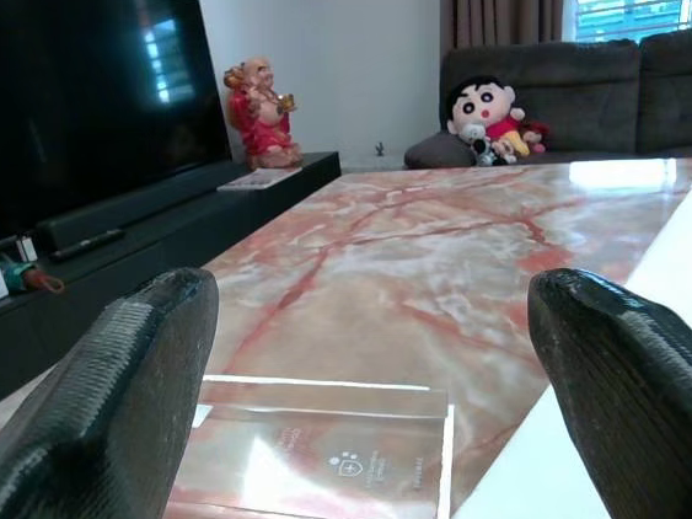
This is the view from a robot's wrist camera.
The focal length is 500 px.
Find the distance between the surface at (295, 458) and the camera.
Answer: approx. 27.3 centimetres
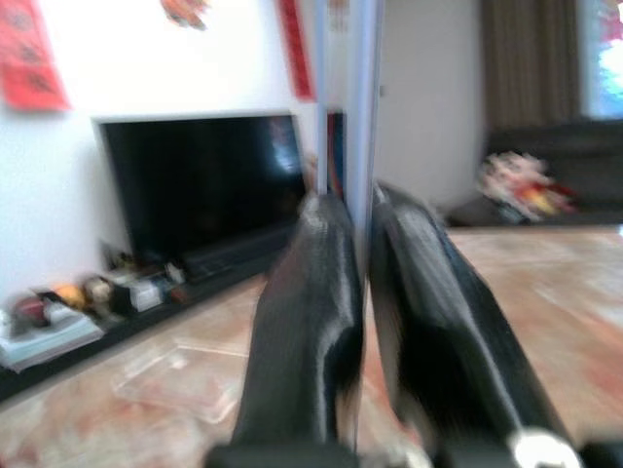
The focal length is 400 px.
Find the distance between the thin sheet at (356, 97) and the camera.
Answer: approx. 7.5 centimetres
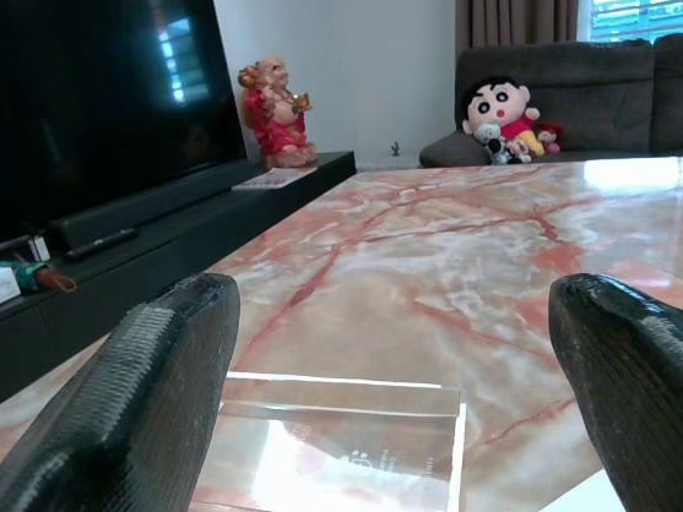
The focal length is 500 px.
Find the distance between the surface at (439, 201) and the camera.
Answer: approx. 69.3 centimetres
